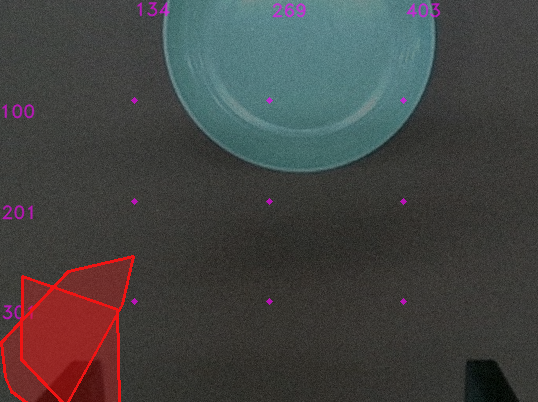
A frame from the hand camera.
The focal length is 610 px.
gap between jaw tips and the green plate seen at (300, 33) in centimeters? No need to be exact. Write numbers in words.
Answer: thirty-three centimetres
